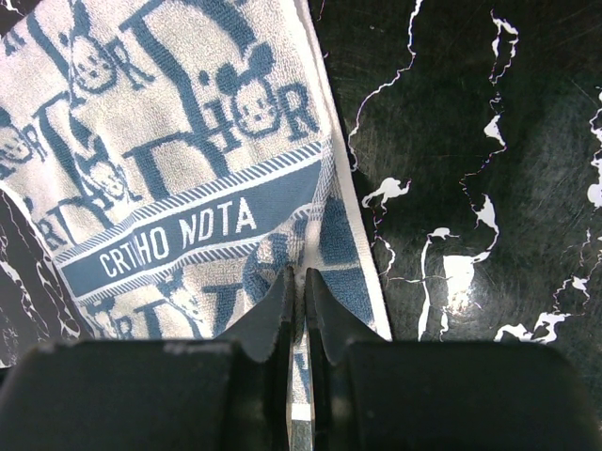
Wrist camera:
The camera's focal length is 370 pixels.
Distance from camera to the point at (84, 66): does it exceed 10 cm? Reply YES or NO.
YES
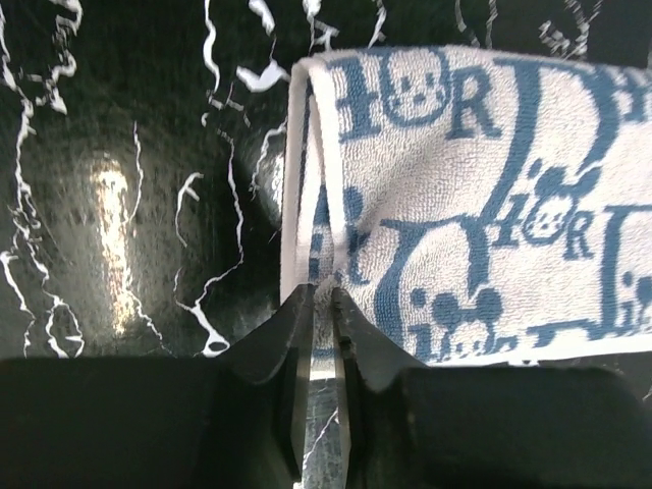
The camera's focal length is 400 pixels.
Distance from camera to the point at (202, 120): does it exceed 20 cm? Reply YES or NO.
NO
